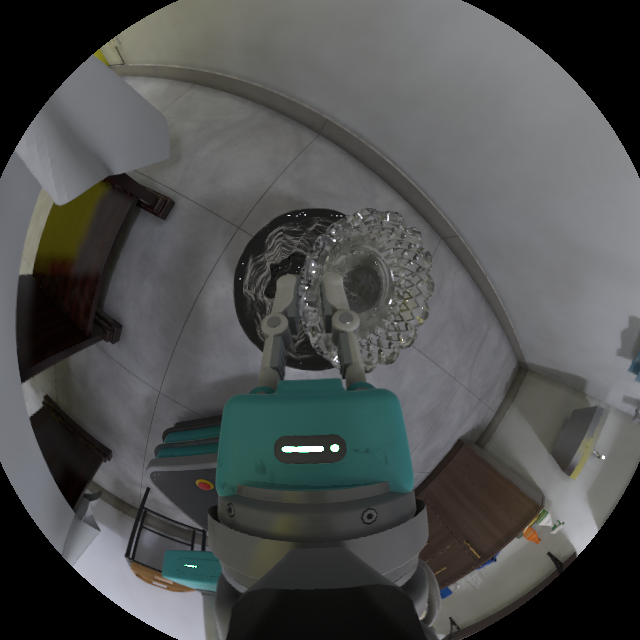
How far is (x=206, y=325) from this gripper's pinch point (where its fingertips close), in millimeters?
547

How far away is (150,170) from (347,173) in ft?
2.17

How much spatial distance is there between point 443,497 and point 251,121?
207.6 cm

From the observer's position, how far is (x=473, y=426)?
106.8 centimetres

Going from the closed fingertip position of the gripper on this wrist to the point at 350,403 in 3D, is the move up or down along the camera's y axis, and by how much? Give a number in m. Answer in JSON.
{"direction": "down", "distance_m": 0.038}

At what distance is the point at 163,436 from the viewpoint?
1.554ft

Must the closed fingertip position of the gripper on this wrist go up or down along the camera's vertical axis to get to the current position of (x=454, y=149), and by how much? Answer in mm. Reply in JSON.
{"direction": "up", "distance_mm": 406}

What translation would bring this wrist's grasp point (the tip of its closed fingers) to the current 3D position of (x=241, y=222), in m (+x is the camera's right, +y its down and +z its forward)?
(-0.218, -0.264, 0.408)

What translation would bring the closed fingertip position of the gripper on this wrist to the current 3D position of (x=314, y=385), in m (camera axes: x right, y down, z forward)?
(0.004, 0.035, -0.054)

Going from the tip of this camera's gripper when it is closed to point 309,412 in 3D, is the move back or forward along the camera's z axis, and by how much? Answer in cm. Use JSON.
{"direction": "back", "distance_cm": 6.4}

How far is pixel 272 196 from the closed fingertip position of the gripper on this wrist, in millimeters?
556

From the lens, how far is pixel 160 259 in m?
0.48

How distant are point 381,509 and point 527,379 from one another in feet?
6.36

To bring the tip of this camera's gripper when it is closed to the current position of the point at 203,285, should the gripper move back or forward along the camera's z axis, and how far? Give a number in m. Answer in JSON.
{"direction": "forward", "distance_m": 0.415}

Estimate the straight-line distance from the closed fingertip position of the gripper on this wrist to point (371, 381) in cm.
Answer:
68.7

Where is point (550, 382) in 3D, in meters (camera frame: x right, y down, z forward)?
(1.701, 0.461, 0.826)

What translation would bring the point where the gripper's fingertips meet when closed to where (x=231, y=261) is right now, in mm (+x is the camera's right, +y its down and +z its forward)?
(-244, -151, 424)

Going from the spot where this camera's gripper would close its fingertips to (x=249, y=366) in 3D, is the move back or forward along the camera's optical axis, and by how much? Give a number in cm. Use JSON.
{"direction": "forward", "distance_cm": 49.3}

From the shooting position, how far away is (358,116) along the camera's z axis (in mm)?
382

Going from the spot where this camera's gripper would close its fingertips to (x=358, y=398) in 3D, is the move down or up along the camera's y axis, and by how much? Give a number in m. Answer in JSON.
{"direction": "down", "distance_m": 0.037}
